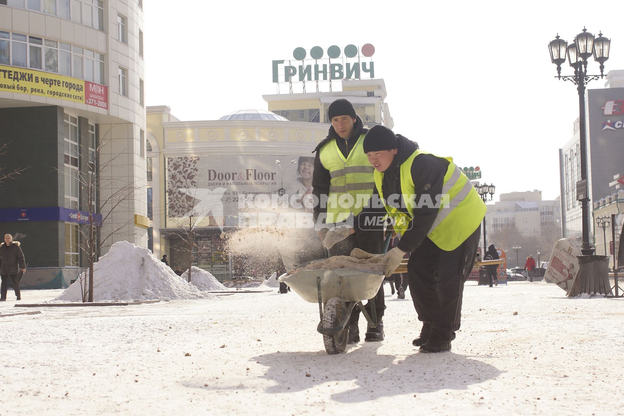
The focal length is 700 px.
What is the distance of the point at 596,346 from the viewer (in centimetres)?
534

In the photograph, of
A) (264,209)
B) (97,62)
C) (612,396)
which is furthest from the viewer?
(264,209)

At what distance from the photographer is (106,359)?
498 centimetres

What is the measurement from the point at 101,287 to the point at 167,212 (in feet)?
135

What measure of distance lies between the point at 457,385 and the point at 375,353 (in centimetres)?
140

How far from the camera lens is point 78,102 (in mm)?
34123

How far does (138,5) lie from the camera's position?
40062 mm

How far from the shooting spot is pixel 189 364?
4667 millimetres

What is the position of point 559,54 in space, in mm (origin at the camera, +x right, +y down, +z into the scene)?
(5516, -3436, 15657)

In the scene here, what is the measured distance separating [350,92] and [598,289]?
217 ft

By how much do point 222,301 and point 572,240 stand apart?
734 centimetres

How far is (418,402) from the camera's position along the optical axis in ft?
11.0

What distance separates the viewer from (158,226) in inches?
2208

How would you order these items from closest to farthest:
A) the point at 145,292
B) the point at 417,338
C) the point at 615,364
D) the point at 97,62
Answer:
the point at 615,364 → the point at 417,338 → the point at 145,292 → the point at 97,62

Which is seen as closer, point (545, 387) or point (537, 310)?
point (545, 387)

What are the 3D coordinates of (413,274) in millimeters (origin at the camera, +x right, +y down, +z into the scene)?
(758, 495, 5228)

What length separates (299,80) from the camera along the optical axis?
79.3 m

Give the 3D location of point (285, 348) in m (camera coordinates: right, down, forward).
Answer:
(-0.21, 1.12, 5.59)

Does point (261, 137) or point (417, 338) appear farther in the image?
point (261, 137)

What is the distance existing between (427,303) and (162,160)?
5333cm

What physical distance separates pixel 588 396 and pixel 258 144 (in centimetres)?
5302

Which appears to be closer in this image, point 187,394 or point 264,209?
point 187,394

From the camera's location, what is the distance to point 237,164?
5452 centimetres
